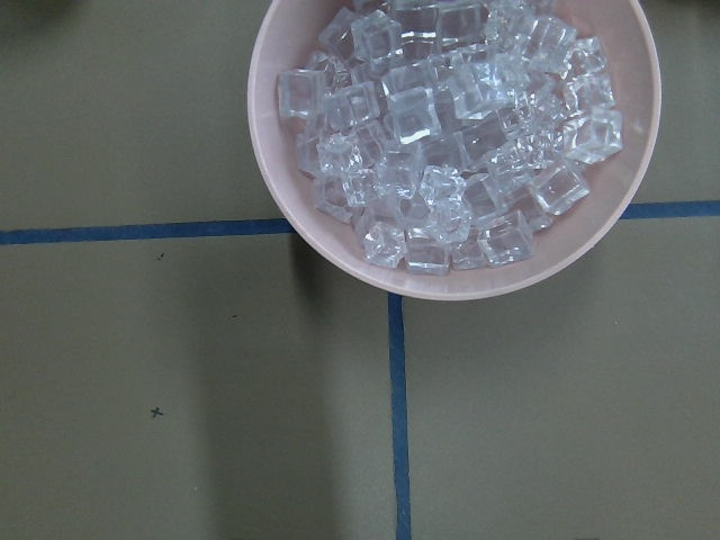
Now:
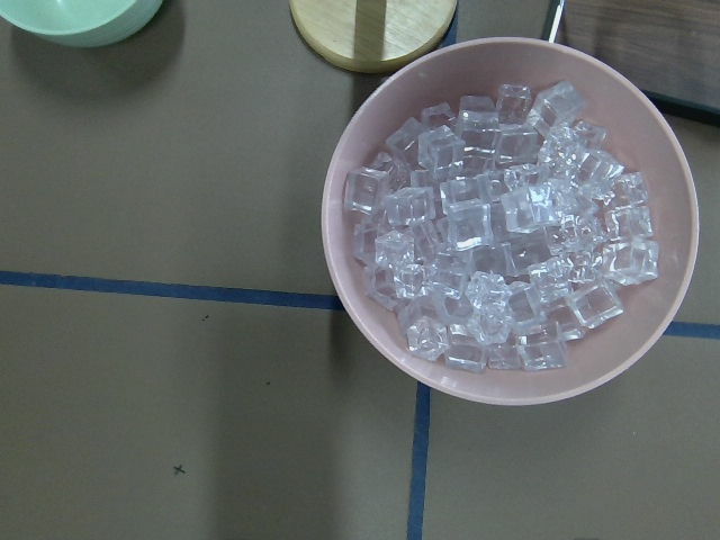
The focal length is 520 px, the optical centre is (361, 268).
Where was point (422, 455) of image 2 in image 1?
[400, 369]
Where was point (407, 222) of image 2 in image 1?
[351, 123]
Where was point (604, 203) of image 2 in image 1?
[561, 76]
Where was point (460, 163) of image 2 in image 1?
[401, 51]
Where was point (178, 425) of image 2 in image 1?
[149, 369]
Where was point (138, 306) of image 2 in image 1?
[90, 253]
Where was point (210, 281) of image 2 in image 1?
[160, 218]
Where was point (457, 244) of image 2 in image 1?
[403, 138]
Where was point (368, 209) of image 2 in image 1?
[306, 114]
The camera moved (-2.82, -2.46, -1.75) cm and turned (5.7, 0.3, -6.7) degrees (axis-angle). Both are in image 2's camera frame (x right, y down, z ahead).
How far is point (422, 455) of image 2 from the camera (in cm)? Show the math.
Match in image 1: (400, 369)
Lens distortion: small
Without the rotation = (400, 369) rotated by (-5.7, -0.3, 6.7) degrees = (383, 428)
Disparity in x = 383 − 422 = -39 px
Pixels from centre = 383 − 361 = 22 px
Depth = (focal length × move right − pixels from centre × move ahead) / disparity = (520 × (-2.82) − 22 × (-1.75)) / (-39) = (-1466.4 − (-38.5)) / (-39) = -1427.9 / (-39) = 36.6 cm
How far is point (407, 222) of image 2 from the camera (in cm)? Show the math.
Match in image 1: (351, 123)
Lens distortion: small
Without the rotation = (351, 123) rotated by (-5.7, -0.3, 6.7) degrees = (362, 177)
Disparity in x = 362 − 407 = -45 px
Pixels from centre = 362 − 361 = 1 px
Depth = (focal length × move right − pixels from centre × move ahead) / disparity = (520 × (-2.82) − 1 × (-1.75)) / (-45) = (-1466.4 − (-1.75)) / (-45) = -1464.65 / (-45) = 32.5 cm
